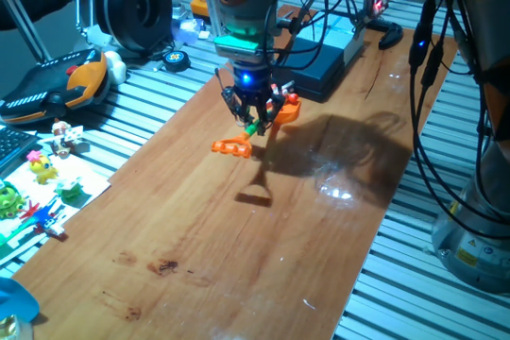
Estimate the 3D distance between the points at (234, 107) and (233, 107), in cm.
0.2
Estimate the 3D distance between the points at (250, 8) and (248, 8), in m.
0.003
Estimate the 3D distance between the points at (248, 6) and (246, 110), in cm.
24.2
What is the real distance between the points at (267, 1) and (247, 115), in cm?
27.2
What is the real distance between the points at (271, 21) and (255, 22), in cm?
3.3
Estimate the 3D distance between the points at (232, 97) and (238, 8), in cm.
22.8
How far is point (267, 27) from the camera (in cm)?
76.6
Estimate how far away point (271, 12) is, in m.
0.748
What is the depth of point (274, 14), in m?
0.760
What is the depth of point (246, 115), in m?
0.922
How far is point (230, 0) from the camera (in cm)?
71.7
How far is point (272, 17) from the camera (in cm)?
76.0
